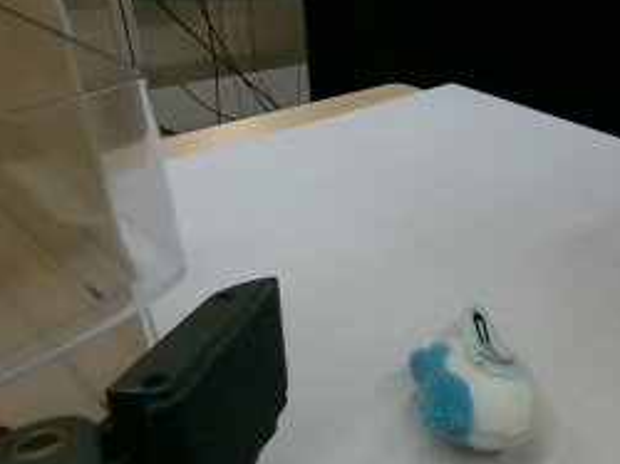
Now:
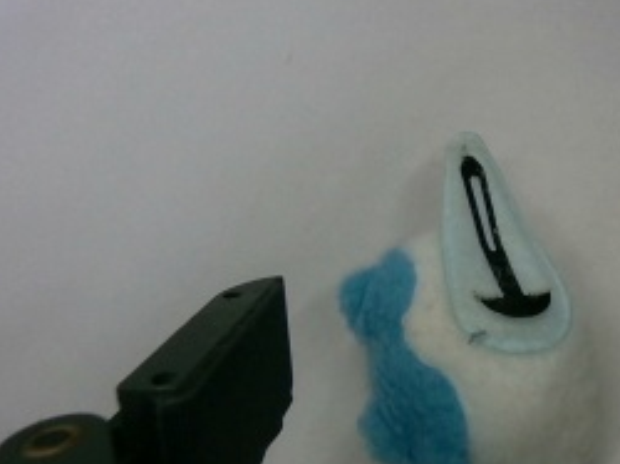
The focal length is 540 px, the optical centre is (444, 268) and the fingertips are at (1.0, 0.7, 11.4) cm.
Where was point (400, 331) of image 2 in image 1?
[442, 364]
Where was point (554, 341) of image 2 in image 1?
[515, 374]
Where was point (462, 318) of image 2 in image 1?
[472, 358]
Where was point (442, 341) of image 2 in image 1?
[462, 366]
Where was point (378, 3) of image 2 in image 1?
[431, 251]
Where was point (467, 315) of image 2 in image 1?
[475, 358]
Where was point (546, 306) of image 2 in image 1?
[512, 362]
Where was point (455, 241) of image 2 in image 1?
[471, 333]
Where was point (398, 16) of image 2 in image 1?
[442, 257]
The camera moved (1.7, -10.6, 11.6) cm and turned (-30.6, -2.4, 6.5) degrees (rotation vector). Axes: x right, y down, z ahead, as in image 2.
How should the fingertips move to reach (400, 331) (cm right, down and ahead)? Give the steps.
Same point in image 1: (442, 364)
Lens distortion: small
With the camera's turn undone = (442, 364) rotated by (30.6, 2.4, -6.5) degrees = (460, 65)
Disparity in y = 65 − 331 = -266 px
Pixels from centre = 65 − 268 = -203 px
Depth = (focal length × move down − pixels from centre × move ahead) / disparity = (540 × (-10.6) − (-203) × 11.6) / (-266) = (-5724 − (-2354.8)) / (-266) = -3369.2 / (-266) = 12.7 cm
Right of the camera = (x − centre x) × depth / focal length = (400 − 444) × 12.7 / 540 = -1.0 cm
Down from the camera = (y − centre y) × depth / focal length = (331 − 268) × 12.7 / 540 = 1.5 cm
Offset = (right, down, depth) − fingertips = (-1.0, 1.5, 12.7) − (1.0, 0.7, 11.4) = (-2.0, 0.8, 1.3) cm
Between the fingers? maybe
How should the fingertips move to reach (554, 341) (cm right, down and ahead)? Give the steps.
Same point in image 1: (515, 374)
Lens distortion: small
With the camera's turn undone = (515, 374) rotated by (30.6, 2.4, -6.5) degrees = (537, 66)
Disparity in y = 66 − 341 = -275 px
Pixels from centre = 66 − 268 = -202 px
Depth = (focal length × move down − pixels from centre × move ahead) / disparity = (540 × (-10.6) − (-202) × 11.6) / (-275) = (-5724 − (-2343.2)) / (-275) = -3380.8 / (-275) = 12.3 cm
Right of the camera = (x − centre x) × depth / focal length = (554 − 444) × 12.3 / 540 = 2.5 cm
Down from the camera = (y − centre y) × depth / focal length = (341 − 268) × 12.3 / 540 = 1.7 cm
Offset = (right, down, depth) − fingertips = (2.5, 1.7, 12.3) − (1.0, 0.7, 11.4) = (1.5, 1.0, 0.9) cm
Between the fingers? maybe
